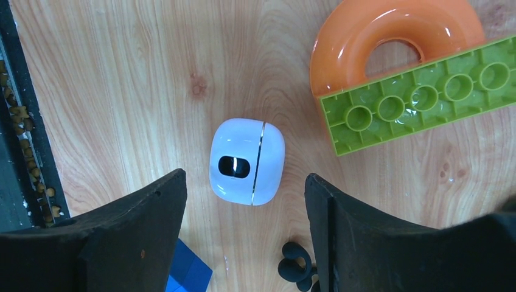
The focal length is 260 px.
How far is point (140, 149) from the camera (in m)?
0.18
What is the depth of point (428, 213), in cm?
17.4
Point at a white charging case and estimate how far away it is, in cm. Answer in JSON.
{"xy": [247, 145], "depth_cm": 15.0}
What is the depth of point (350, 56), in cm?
14.3
